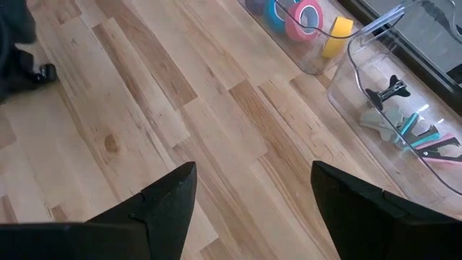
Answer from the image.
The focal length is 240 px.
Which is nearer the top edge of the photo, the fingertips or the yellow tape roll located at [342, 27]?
the yellow tape roll located at [342, 27]

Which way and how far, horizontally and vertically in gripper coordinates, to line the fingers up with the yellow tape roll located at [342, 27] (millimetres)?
149mm to the right / 76mm up

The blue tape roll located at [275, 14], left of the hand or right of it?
right

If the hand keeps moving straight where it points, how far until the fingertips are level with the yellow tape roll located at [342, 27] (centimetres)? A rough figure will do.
~28cm

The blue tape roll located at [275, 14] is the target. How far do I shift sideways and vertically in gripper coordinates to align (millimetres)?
56mm to the right / 99mm up

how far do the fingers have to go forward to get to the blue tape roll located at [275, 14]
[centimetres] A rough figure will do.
~33cm

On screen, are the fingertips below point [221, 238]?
no

